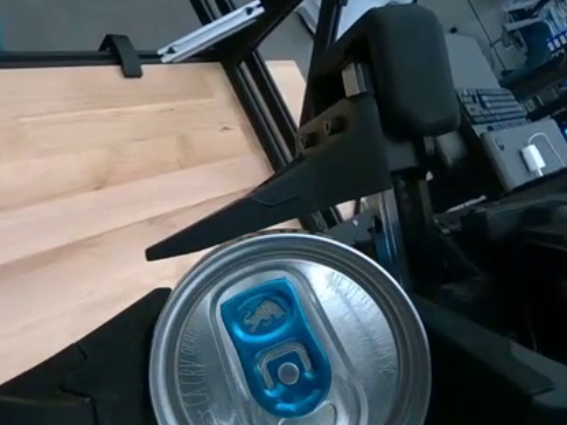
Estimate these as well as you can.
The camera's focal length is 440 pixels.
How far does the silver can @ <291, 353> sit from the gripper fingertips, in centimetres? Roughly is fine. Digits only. 3
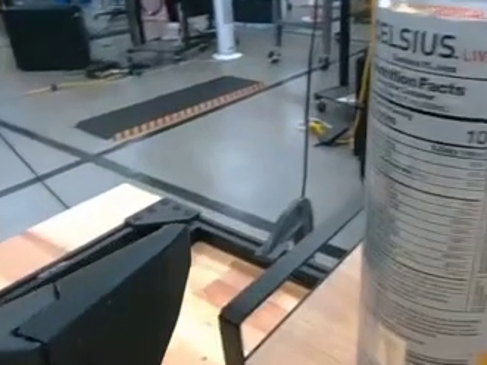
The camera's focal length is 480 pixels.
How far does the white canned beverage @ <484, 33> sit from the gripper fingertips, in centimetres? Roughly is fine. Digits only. 5
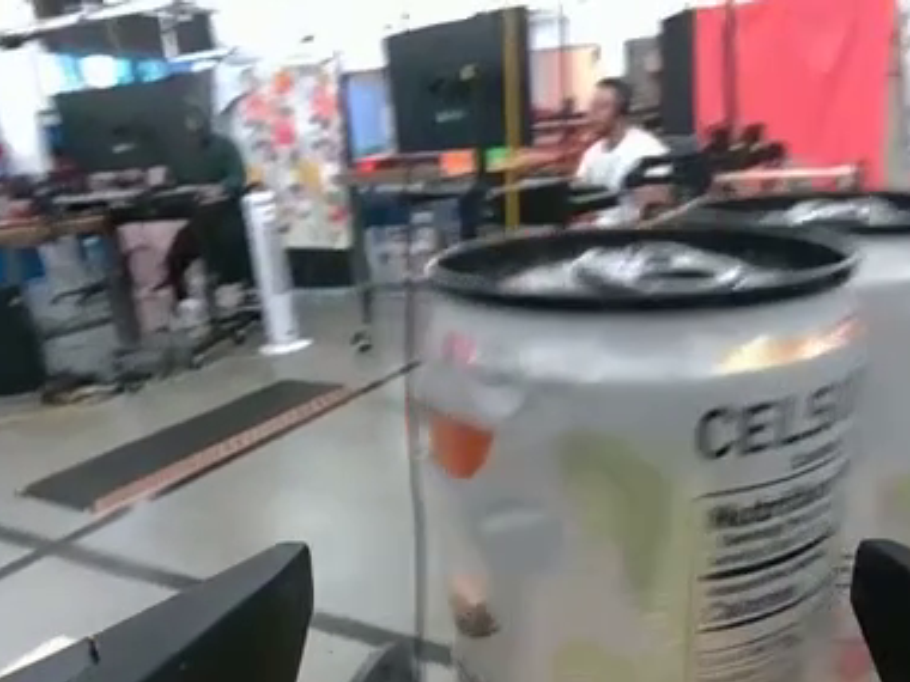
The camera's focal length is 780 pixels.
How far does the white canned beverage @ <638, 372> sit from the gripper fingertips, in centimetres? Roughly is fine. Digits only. 4
